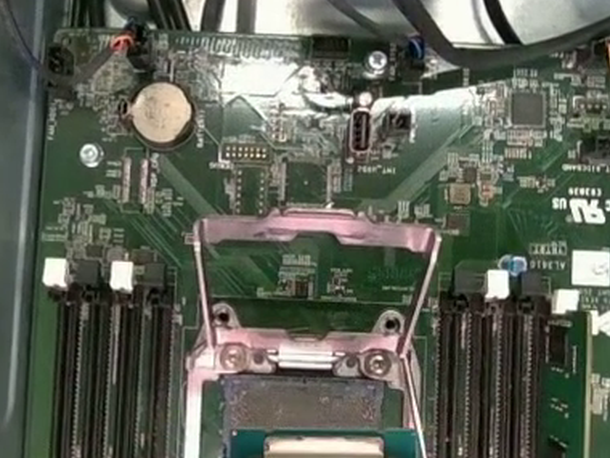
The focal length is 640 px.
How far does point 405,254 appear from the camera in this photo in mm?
213

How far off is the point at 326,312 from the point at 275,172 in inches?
1.94

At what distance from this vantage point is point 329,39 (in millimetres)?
214

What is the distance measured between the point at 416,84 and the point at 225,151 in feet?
0.224

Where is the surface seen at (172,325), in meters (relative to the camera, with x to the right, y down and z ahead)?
(-0.043, 0.031, 0.206)

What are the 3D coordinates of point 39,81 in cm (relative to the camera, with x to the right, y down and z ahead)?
(-8.8, -4.9, 20.9)

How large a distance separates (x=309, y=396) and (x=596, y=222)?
11.2 centimetres

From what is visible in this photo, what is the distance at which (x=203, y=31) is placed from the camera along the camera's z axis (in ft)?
0.714

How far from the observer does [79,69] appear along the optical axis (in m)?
0.213

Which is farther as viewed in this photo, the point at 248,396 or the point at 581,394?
the point at 248,396

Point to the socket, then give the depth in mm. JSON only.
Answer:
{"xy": [320, 412], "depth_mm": 203}

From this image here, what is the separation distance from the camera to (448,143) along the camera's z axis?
0.711ft

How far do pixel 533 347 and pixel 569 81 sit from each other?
0.298ft

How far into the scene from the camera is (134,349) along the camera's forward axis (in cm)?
20.4

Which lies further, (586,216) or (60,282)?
(586,216)

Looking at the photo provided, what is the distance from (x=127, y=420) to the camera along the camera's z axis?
0.202 m

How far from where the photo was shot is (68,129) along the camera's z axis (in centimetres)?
21.2

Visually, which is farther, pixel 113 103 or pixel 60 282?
pixel 113 103
